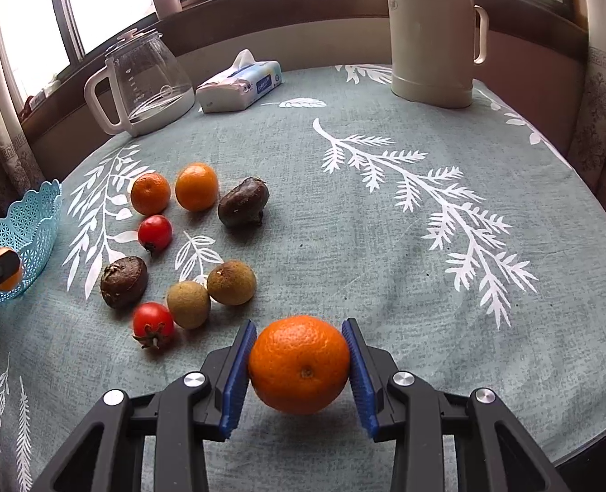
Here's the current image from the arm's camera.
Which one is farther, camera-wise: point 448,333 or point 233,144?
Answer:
point 233,144
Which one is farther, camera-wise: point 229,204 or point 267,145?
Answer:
point 267,145
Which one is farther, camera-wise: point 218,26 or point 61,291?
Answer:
point 218,26
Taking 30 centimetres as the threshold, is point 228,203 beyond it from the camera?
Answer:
no
